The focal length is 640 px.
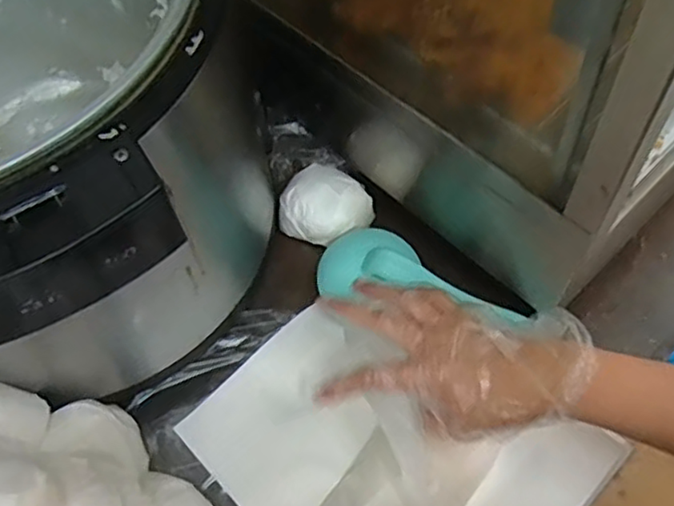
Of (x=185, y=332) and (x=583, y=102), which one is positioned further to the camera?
(x=185, y=332)

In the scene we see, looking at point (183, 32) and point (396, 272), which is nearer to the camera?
point (183, 32)

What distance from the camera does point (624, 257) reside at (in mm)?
621

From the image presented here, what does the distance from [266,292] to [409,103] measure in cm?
24.0

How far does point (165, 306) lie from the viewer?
0.532m

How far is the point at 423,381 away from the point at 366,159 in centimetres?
27.0

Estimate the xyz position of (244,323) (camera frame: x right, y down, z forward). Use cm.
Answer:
(-8.7, 6.6, 60.7)

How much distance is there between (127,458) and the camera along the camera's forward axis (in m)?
0.481

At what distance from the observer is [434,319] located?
45.6 cm

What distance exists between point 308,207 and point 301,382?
0.546ft

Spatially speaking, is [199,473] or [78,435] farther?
[199,473]

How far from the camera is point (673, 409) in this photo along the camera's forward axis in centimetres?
38.0

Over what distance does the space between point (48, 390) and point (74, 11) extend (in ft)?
1.181

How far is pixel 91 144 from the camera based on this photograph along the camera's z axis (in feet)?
1.123

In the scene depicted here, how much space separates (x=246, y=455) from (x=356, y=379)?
16.5 cm

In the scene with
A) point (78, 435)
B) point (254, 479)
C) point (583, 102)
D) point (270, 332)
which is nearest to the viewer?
point (583, 102)

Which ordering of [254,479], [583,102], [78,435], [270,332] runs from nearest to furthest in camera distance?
[583,102] < [78,435] < [254,479] < [270,332]

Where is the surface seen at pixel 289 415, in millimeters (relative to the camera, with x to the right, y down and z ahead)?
(-41, 141, 557)

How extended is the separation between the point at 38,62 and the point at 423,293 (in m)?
0.463

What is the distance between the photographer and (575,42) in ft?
1.152

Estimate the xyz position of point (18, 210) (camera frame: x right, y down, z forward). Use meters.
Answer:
(-0.160, -0.021, 0.323)

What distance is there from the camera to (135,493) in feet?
1.415

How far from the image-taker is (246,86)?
55.6cm
